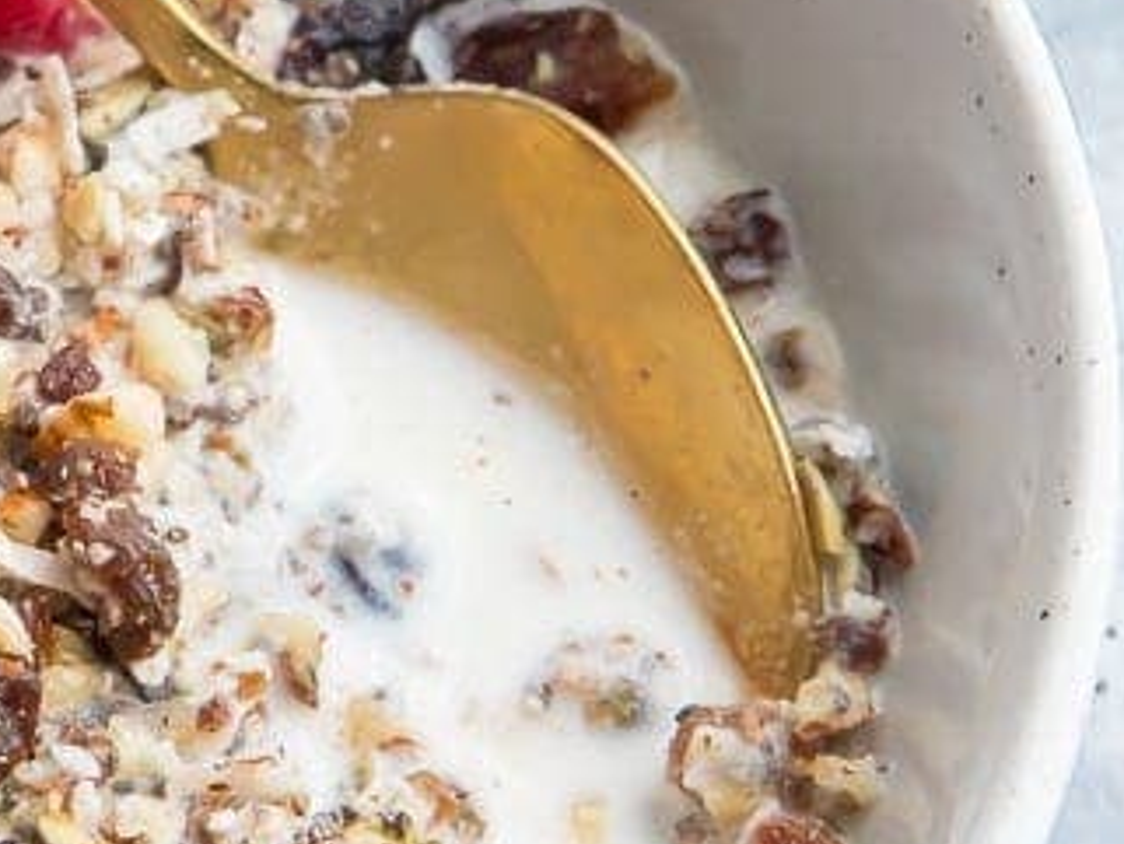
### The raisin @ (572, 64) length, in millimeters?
15

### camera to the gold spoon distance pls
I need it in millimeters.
464

